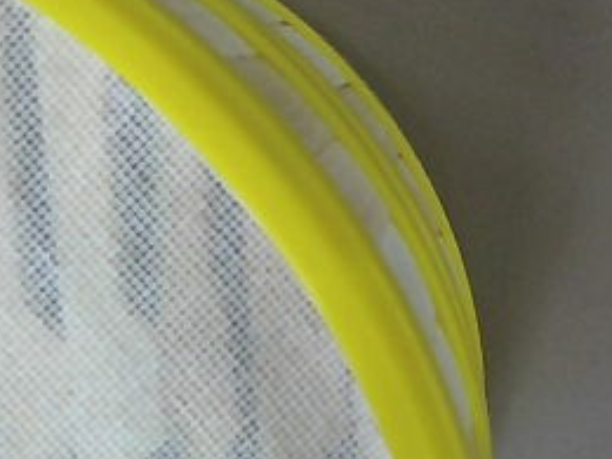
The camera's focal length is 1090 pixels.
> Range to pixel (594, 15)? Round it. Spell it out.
twenty-three centimetres
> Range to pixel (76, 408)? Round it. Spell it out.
seventeen centimetres
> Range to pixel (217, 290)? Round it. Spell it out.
sixteen centimetres
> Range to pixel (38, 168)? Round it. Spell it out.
sixteen centimetres
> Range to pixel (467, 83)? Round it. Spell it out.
twenty-three centimetres
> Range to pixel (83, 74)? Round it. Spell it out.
sixteen centimetres
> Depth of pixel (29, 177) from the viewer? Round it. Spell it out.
sixteen centimetres
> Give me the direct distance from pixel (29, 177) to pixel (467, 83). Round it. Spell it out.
eleven centimetres
